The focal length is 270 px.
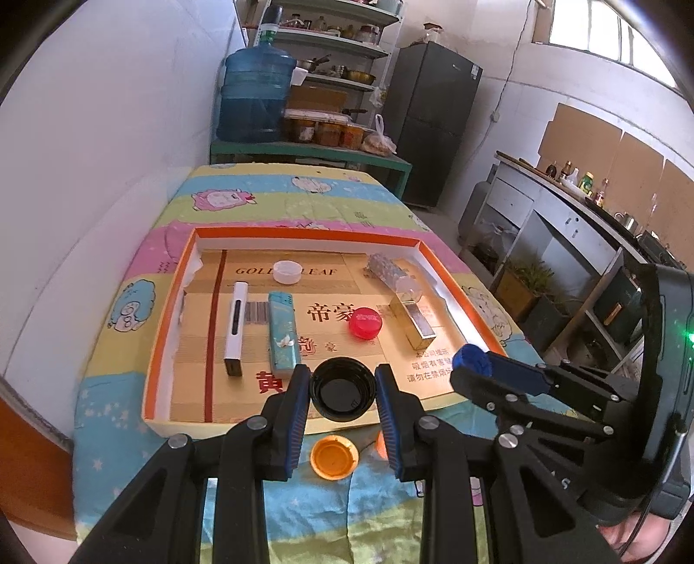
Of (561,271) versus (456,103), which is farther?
(456,103)

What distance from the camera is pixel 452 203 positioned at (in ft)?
7.141

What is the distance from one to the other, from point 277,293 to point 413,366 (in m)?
0.140

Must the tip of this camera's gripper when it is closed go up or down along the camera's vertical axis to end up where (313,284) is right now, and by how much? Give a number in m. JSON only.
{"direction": "up", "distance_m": 0.054}

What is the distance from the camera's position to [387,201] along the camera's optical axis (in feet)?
1.854

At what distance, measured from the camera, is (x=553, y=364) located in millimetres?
959

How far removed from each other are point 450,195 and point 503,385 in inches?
96.77

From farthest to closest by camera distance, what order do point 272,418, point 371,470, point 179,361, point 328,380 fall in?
point 179,361
point 371,470
point 328,380
point 272,418

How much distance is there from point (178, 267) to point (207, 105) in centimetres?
69.9

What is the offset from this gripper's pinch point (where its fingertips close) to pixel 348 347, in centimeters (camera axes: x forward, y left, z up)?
(10.0, -0.4, -0.4)

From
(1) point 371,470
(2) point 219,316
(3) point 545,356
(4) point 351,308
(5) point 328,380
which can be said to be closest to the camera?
(5) point 328,380

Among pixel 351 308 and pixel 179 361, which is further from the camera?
pixel 351 308

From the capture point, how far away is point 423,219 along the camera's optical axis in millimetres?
2048

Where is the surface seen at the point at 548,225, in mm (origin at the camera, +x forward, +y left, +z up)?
(1103, -1137, 427)

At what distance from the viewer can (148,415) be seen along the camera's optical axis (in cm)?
11.8

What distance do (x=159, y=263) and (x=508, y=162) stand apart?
152.3cm

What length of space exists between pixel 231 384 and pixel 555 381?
0.233m

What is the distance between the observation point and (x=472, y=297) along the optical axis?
0.347 metres

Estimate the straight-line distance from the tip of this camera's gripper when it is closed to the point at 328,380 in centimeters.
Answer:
1.1

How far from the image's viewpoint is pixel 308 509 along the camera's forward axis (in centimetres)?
12.9

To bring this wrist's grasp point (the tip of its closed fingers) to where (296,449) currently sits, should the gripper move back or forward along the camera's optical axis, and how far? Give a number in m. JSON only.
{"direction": "back", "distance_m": 0.050}

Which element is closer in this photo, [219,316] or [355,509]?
[355,509]

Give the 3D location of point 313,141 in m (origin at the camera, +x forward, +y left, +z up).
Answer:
(0.925, 0.121, 0.647)

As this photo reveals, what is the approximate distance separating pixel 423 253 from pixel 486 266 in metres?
1.314

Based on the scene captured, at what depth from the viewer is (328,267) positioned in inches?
12.43

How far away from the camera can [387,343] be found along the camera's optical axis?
0.802 feet

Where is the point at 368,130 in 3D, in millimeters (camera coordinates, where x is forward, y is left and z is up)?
(1034, -115, 792)
